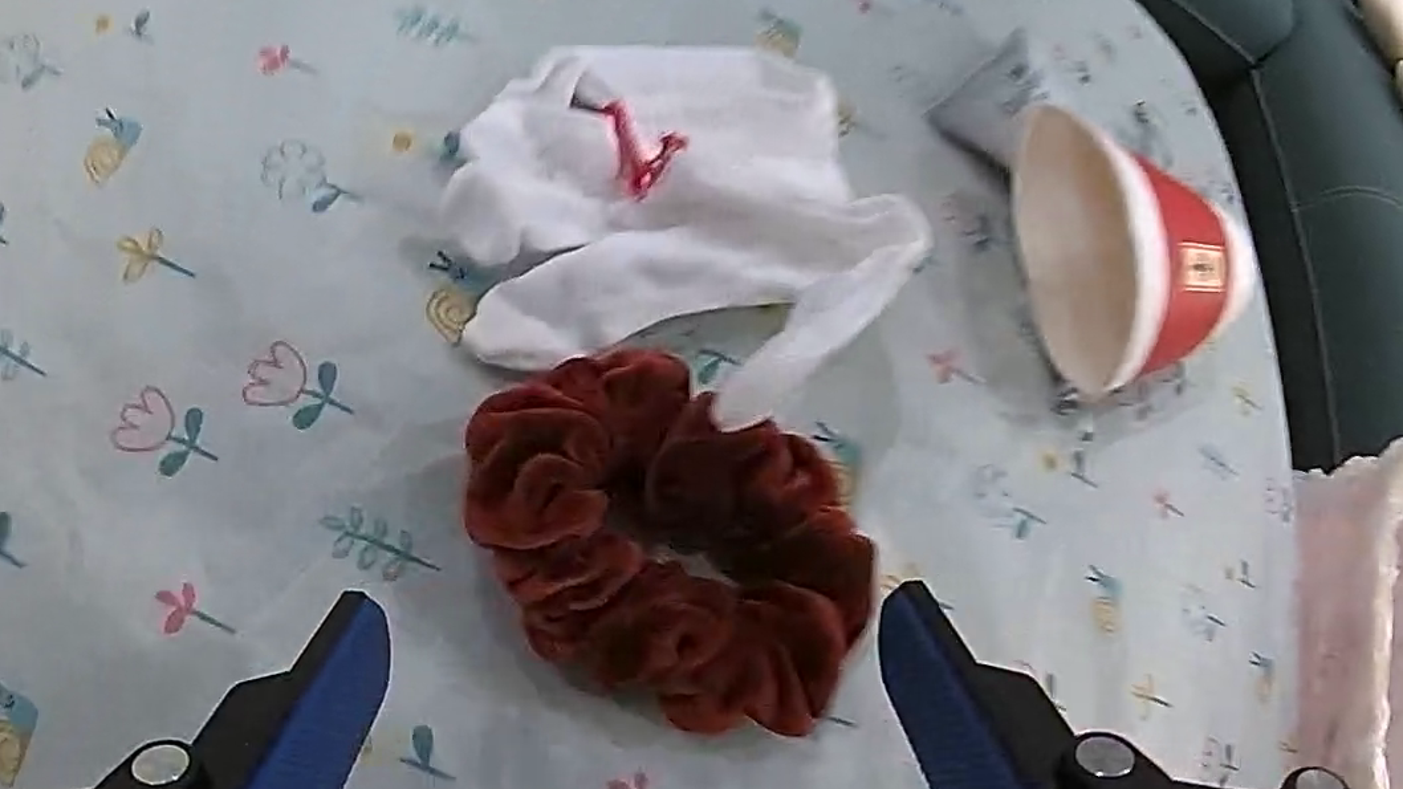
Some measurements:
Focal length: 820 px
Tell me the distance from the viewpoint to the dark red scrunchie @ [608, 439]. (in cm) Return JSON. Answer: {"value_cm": 15.0}
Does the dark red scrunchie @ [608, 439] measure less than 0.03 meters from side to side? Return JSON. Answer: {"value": false}
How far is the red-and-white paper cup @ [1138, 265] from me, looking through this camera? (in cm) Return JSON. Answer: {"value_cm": 18.9}
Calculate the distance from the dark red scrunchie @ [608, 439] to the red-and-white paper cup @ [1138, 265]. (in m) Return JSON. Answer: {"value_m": 0.153}
